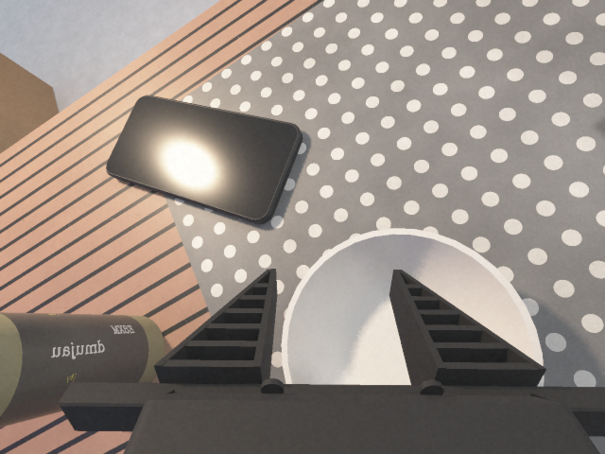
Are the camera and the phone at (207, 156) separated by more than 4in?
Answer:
Yes.
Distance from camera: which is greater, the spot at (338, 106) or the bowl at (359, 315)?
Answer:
the spot at (338, 106)
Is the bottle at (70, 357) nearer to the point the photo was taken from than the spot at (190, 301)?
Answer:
Yes.
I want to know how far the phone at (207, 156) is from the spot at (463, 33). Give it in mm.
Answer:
Best guess: 187mm.
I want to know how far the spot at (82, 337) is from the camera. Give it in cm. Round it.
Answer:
It's 17cm away.
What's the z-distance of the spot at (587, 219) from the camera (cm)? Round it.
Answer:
That's 17cm.
